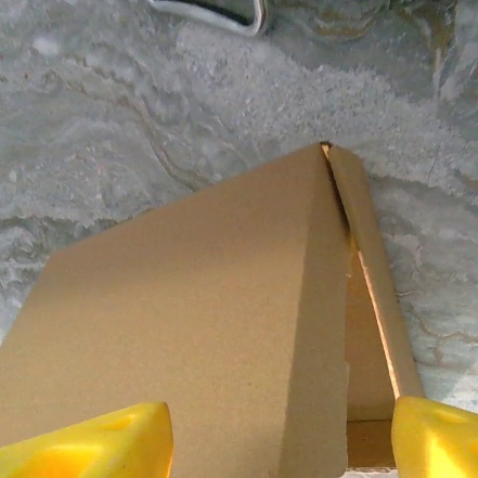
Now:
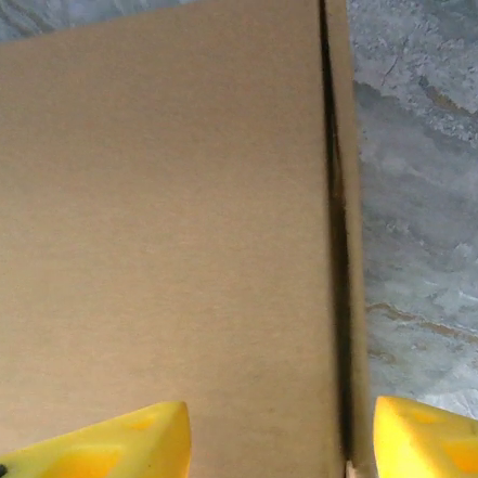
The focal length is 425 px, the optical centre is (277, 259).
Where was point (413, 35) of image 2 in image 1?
[443, 142]
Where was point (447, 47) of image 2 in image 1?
[469, 146]
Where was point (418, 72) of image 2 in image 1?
[452, 166]
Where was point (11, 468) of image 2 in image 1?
on the gripper
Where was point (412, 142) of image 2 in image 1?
[457, 216]
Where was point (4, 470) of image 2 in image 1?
on the gripper
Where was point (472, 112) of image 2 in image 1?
out of view
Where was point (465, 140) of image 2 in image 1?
out of view
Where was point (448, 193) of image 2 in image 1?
out of view
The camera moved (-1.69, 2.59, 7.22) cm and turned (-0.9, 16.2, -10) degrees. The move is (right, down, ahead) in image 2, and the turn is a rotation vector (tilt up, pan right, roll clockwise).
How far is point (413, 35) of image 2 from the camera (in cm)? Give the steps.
In image 1: (443, 142)
Lens distortion: small
Corrected for the turn = (443, 142) rotated by (0.9, -16.2, 10) degrees = (333, 162)
Shift in y = 162 − 35 = 127 px
Pixels from centre = 162 − 259 = -97 px
Depth = (focal length × move down − pixels from centre × move ahead) ÷ shift = (425 × 2.59 − (-97) × 7.22) ÷ 127 = (1100.75 − (-700.34)) ÷ 127 = 1801.09 ÷ 127 = 14.2 cm
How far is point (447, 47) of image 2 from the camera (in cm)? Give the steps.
In image 1: (469, 146)
Lens distortion: small
Corrected for the turn = (469, 146) rotated by (0.9, -16.2, 10) degrees = (354, 171)
Shift in y = 171 − 47 = 124 px
Pixels from centre = 171 − 259 = -88 px
Depth = (focal length × move down − pixels from centre × move ahead) ÷ shift = (425 × 2.59 − (-88) × 7.22) ÷ 124 = (1100.75 − (-635.36)) ÷ 124 = 1736.11 ÷ 124 = 14.0 cm
